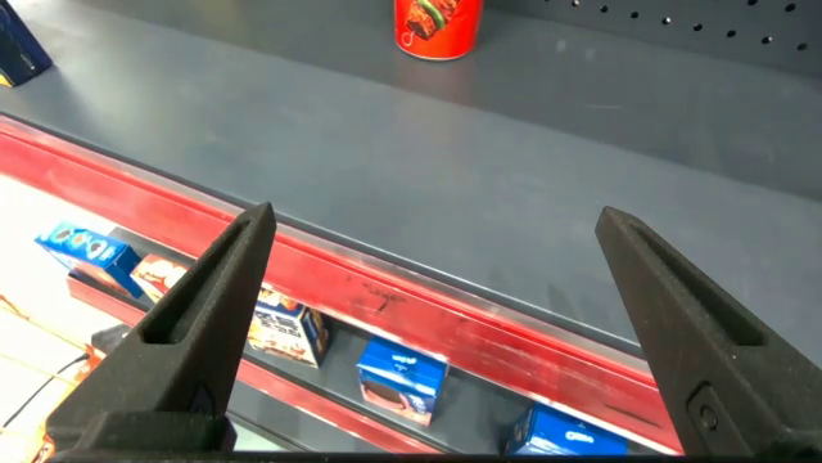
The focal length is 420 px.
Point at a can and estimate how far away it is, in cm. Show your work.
Pixel: (434, 23)
Edges: (396, 30), (477, 30)
Apparent span = 477 − 396 = 81 px
Actual span ≈ 7.0 cm
Depth = focal length × actual span ÷ apparent span = 420 × 7.0 ÷ 81 = 36.3 cm
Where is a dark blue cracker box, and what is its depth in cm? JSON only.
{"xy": [95, 255], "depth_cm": 61.8}
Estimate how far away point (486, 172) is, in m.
0.307
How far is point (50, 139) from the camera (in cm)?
30.1
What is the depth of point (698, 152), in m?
0.331
